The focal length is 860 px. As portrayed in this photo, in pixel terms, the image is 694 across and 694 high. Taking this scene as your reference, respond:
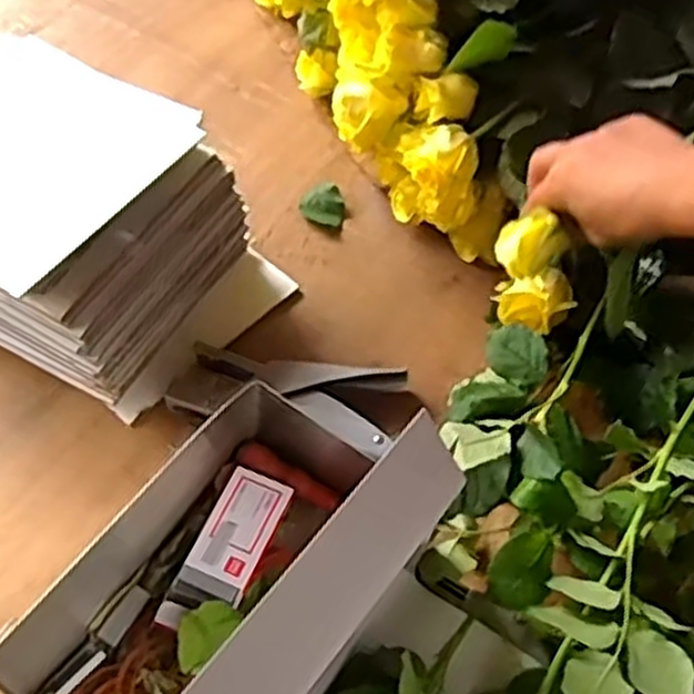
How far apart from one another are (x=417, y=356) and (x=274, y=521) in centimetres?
16.5

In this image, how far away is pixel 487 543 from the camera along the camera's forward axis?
52.0 centimetres

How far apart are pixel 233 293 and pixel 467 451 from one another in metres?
0.22

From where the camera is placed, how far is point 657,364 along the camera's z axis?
56.5 centimetres

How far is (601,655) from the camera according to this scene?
1.308 ft

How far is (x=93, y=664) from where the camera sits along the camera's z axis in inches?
17.92

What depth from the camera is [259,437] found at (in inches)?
20.65

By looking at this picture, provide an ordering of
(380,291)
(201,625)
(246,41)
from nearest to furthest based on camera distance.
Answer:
(201,625)
(380,291)
(246,41)

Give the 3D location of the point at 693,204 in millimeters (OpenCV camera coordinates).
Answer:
(176, -70, 457)

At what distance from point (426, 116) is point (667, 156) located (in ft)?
0.59

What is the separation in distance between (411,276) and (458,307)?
1.64 inches

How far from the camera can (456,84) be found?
23.51 inches

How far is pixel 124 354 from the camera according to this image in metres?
0.54

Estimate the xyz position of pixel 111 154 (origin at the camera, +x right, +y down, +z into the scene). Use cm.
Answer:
(-14.7, -11.7, 54.7)

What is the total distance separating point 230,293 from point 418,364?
0.14 meters

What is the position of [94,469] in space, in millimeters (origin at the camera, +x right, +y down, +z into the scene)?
(-160, 79, 536)

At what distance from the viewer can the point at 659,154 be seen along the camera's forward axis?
48.6cm

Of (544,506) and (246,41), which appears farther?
(246,41)

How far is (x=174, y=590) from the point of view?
46.6 centimetres

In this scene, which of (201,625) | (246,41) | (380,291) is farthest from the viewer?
(246,41)

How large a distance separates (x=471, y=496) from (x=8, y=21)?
0.62 metres
